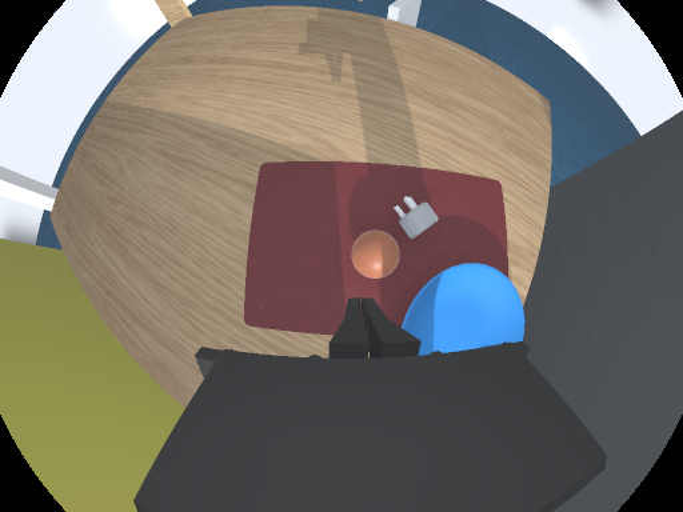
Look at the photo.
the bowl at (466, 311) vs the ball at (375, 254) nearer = ball
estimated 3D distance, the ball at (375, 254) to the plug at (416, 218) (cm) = 7.4
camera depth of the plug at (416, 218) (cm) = 26.8
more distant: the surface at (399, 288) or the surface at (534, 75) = surface at (534, 75)
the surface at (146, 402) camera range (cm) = 32.2
